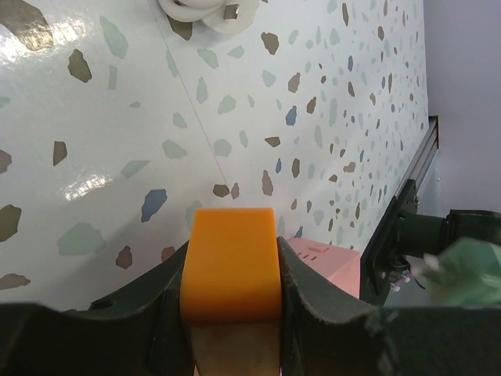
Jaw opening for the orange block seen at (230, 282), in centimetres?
Probably around 3 cm.
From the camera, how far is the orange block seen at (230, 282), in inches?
4 in from the camera.
